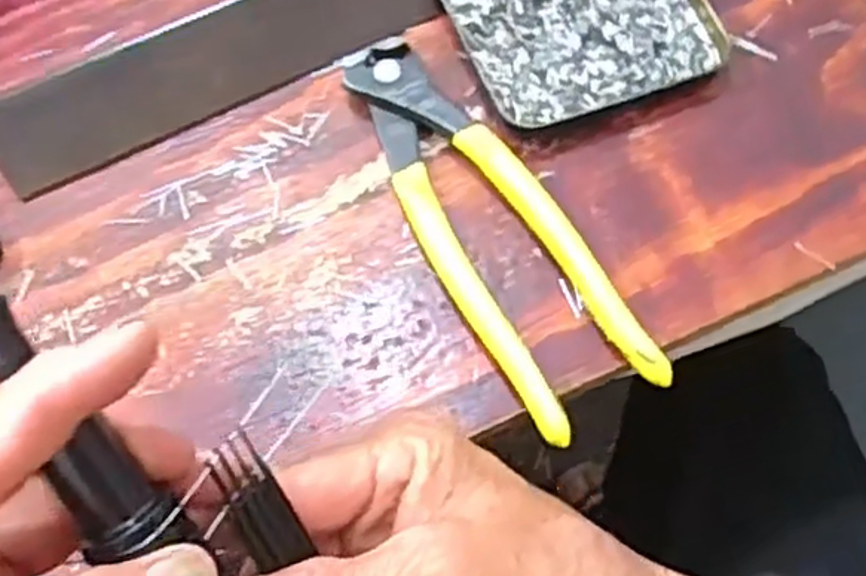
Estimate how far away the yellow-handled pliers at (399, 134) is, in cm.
33.9
